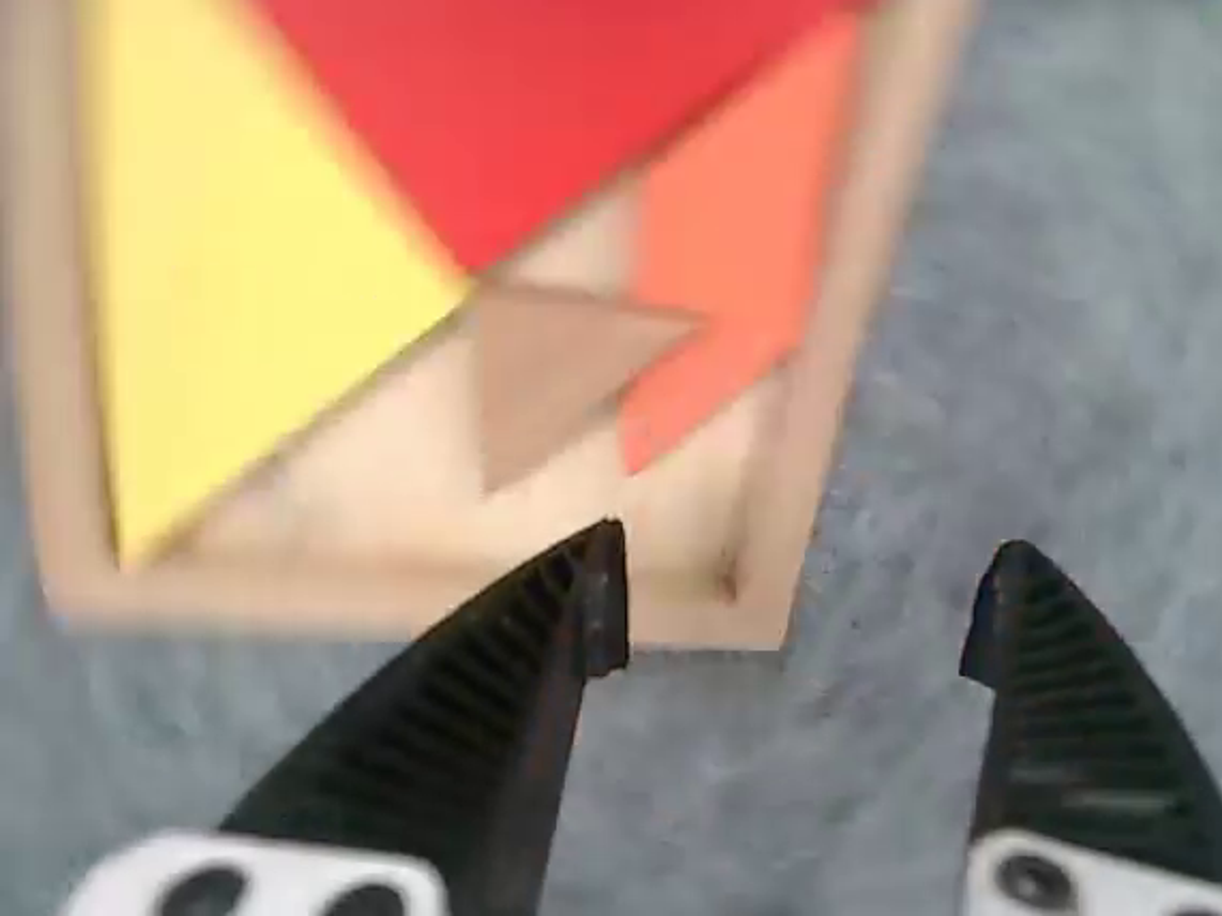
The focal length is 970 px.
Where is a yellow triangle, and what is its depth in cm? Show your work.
Location: (217, 253)
Edge pixels: (90, 226), (399, 201)
Apparent span = √((399 − 90)² + (226 − 201)²) = 310 px
Physical span ≈ 4.3 cm
Depth = focal length × physical span ÷ apparent span = 970 × 4.3 ÷ 310 = 13.5 cm
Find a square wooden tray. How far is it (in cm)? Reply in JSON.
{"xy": [867, 298], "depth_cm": 16.8}
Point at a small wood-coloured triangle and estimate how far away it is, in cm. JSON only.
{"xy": [546, 371], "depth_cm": 16.2}
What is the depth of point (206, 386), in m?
0.152
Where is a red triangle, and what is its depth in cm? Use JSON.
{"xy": [495, 63], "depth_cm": 13.9}
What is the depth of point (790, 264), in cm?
16.2
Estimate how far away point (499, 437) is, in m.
0.166
